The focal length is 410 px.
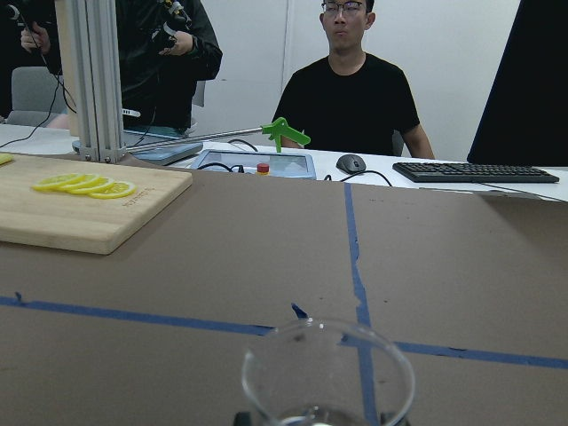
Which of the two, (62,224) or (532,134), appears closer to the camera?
(62,224)

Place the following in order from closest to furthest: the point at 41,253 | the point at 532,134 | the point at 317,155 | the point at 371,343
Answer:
the point at 371,343
the point at 41,253
the point at 532,134
the point at 317,155

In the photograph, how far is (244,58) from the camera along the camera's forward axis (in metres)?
2.447

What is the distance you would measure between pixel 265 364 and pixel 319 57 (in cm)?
238.3

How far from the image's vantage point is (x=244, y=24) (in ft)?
7.810

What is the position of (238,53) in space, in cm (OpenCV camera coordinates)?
(-27.9, -94.0, 244.2)

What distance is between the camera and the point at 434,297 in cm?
36.1

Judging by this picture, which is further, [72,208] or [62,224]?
[72,208]

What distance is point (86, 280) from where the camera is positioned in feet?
1.150

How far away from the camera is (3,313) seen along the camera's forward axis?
302 millimetres

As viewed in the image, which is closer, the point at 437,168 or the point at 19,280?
the point at 19,280

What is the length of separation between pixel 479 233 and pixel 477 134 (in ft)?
0.831

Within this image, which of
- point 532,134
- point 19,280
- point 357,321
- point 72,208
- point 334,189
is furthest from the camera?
point 532,134

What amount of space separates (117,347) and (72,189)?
0.279 m

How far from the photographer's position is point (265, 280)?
370 millimetres

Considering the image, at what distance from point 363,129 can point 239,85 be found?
117.7 cm

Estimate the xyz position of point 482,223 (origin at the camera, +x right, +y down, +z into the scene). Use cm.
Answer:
(25.9, 1.5, 53.8)

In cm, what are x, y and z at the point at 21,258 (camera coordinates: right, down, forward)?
(-24.2, 4.3, 37.6)

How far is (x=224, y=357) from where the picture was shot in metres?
0.275

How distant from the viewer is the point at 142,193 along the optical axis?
508 mm

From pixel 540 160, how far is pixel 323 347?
65.0 centimetres

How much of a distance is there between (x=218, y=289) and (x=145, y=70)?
141.4 centimetres

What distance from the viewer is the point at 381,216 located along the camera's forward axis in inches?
21.05
